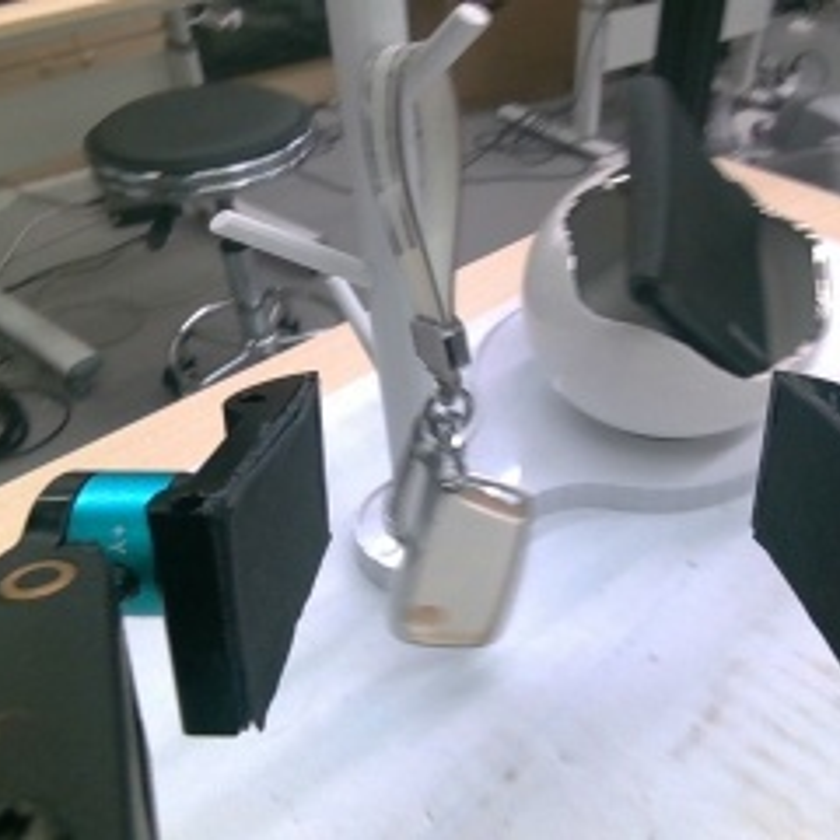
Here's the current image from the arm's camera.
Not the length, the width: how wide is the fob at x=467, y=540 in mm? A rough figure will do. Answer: Maybe 35 mm.
